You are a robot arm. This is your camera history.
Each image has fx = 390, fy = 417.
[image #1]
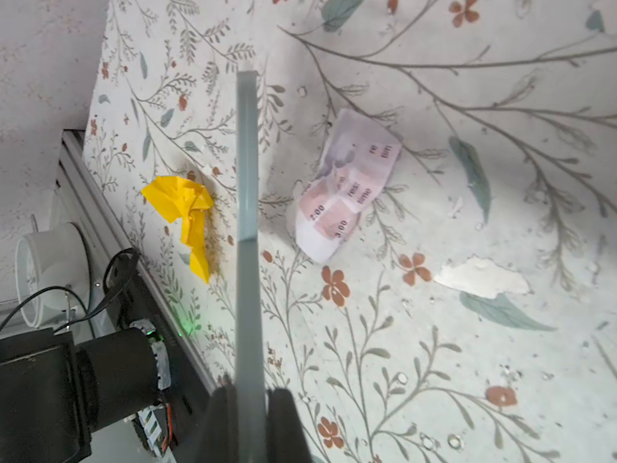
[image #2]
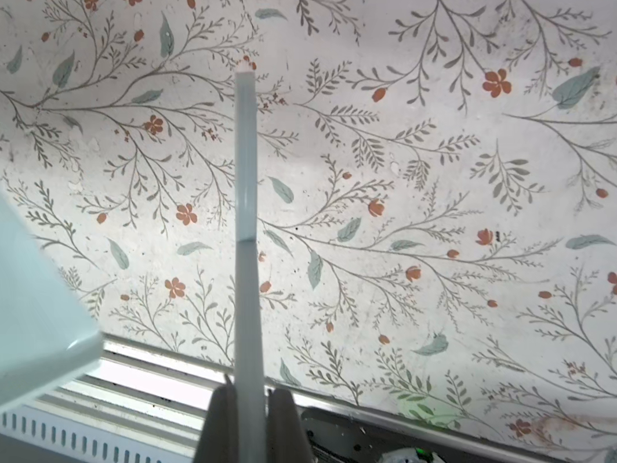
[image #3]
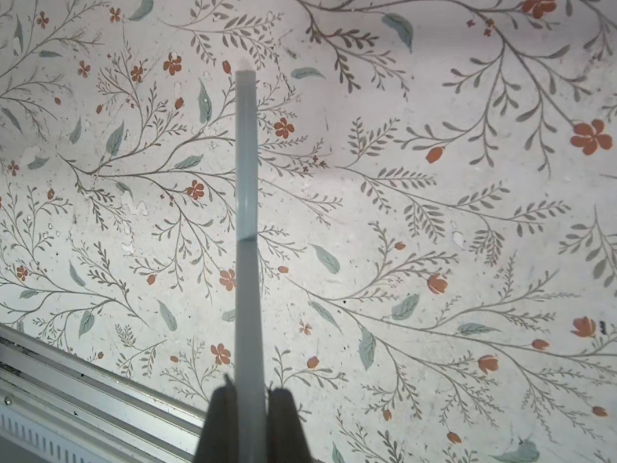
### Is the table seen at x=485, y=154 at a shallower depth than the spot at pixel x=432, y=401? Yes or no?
Yes.

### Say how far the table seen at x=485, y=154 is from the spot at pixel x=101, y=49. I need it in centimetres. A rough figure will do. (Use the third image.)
Roughly 30 cm.

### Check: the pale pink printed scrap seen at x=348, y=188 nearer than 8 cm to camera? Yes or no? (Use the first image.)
No.

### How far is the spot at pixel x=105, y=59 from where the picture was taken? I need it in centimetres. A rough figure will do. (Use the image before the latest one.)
Roughly 29 cm.

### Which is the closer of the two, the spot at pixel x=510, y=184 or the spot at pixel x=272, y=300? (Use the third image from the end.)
The spot at pixel x=510, y=184.

